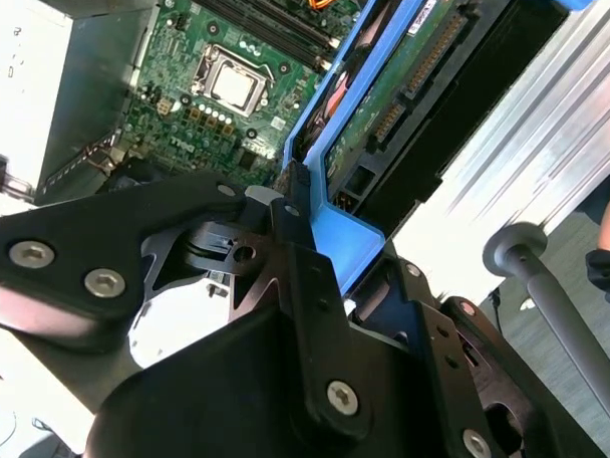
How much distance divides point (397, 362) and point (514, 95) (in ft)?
1.396

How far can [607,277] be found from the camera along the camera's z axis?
1.985 ft

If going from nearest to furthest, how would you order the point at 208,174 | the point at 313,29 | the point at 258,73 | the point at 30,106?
the point at 208,174, the point at 30,106, the point at 313,29, the point at 258,73

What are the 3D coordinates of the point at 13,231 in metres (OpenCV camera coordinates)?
(-0.050, 0.000, 0.067)

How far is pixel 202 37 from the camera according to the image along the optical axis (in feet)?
1.231

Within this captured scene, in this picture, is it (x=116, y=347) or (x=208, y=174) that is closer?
(x=116, y=347)

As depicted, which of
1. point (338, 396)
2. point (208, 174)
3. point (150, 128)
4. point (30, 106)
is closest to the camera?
point (338, 396)

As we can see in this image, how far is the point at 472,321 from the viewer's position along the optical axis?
112 mm

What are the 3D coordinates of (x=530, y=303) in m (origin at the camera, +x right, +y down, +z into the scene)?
(0.949, 0.315, 1.664)

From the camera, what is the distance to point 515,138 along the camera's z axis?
1.458ft

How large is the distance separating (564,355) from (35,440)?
256.9cm

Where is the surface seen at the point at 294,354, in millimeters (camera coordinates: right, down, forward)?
(-2, 22, 70)

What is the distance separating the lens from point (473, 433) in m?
0.071

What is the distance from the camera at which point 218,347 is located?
6.9 centimetres

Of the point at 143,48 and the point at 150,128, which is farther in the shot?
the point at 150,128

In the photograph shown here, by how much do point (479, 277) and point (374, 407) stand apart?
525 mm

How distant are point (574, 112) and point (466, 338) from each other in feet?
1.423

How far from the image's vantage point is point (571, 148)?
17.72 inches

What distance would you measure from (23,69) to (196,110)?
0.166 metres

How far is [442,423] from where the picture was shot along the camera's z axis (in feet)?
0.230

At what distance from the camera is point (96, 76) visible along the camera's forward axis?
31.9 centimetres

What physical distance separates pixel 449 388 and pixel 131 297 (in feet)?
0.205

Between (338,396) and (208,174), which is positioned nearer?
(338,396)
